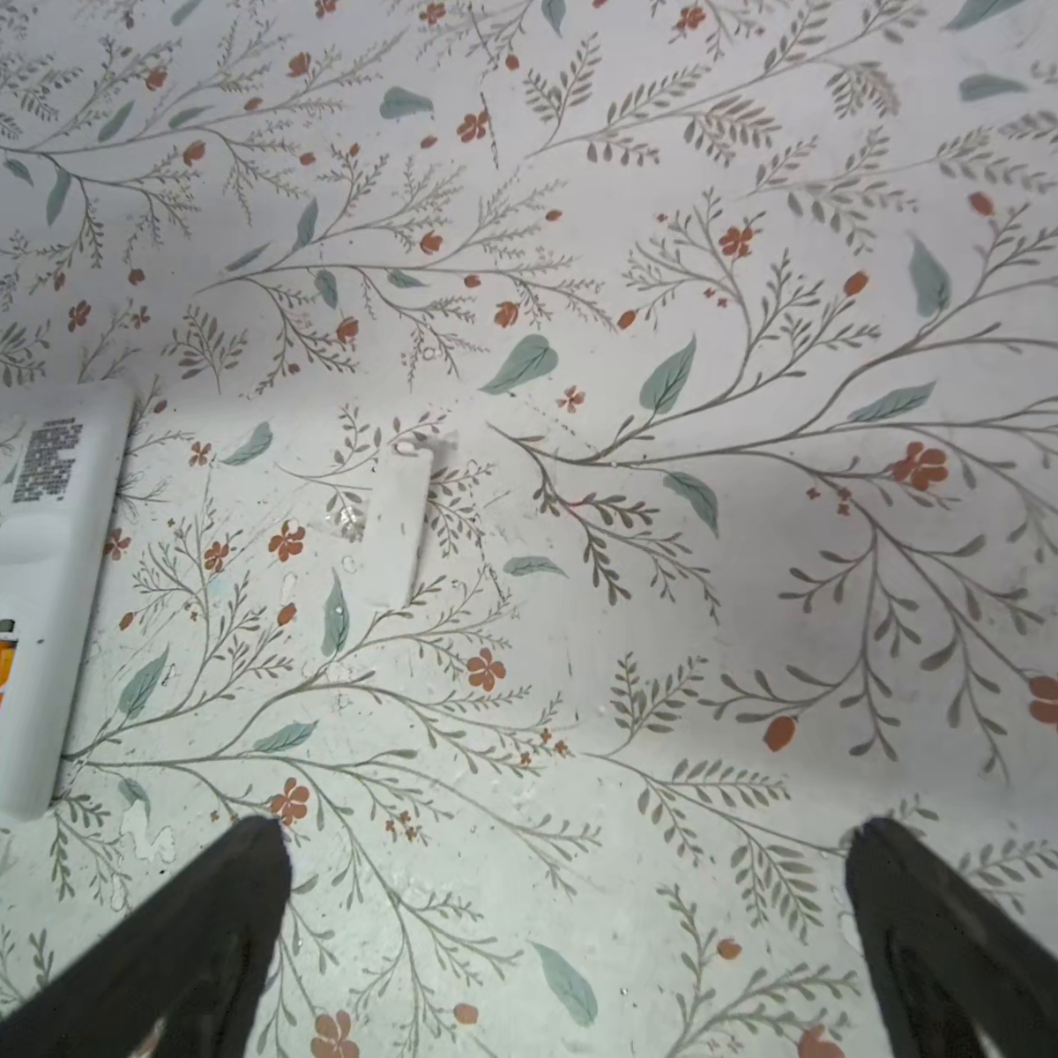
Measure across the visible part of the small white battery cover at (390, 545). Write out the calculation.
Physical size: about 6.3 cm
Edge pixels: (378, 606), (411, 445)
Apparent size = sqrt((411 - 378)^2 + (606 - 445)^2) = 164 px
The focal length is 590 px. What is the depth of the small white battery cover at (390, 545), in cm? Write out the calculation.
Depth = focal length * physical size / apparent size = 590 * 6.3 / 164 = 22.7 cm
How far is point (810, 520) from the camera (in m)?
0.202
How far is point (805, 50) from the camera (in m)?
0.249
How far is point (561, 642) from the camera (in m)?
0.213
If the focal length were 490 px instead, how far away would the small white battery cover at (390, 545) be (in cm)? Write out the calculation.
Depth = focal length * physical size / apparent size = 490 * 6.3 / 164 = 18.8 cm
